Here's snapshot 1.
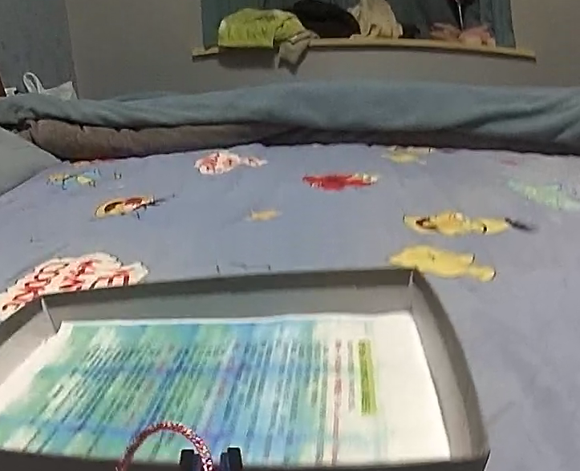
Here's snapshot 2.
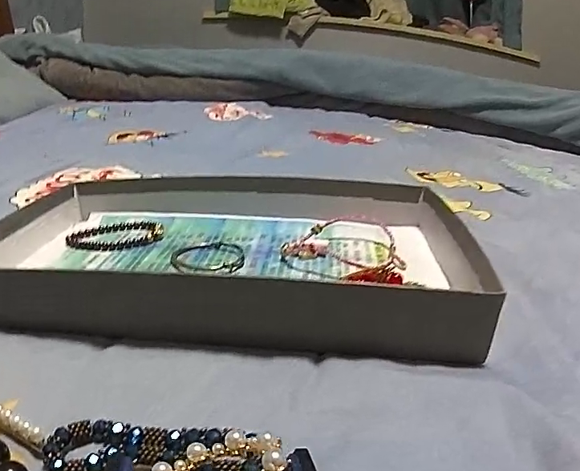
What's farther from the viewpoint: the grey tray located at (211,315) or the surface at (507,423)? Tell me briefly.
Looks like the grey tray located at (211,315).
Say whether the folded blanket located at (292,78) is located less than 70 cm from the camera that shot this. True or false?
false
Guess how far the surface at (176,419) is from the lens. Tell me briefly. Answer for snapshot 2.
16.6 cm, roughly.
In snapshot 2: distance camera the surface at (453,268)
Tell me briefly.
I'd estimate 28.8 cm.
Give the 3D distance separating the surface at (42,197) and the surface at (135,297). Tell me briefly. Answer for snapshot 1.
The distance is about 61.4 cm.
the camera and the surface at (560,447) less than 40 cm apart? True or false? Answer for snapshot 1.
true
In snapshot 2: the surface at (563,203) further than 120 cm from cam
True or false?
false
